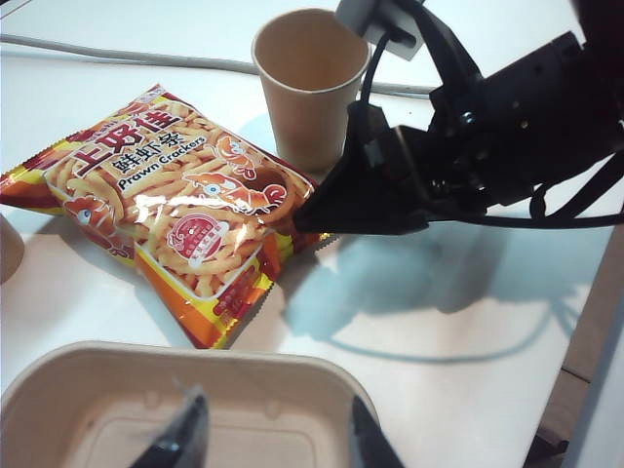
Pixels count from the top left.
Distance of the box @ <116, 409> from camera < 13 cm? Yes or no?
No.

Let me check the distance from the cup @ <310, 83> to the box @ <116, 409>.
24.5 cm.

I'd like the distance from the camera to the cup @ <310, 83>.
31.8 cm.

